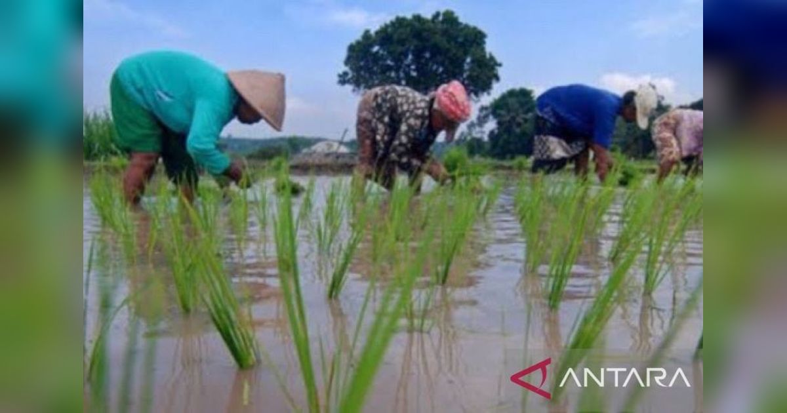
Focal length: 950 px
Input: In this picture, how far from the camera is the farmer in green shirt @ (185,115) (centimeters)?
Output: 454.5cm
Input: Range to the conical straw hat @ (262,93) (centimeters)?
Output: 437.6cm
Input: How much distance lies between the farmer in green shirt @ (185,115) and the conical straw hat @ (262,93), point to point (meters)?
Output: 0.438m
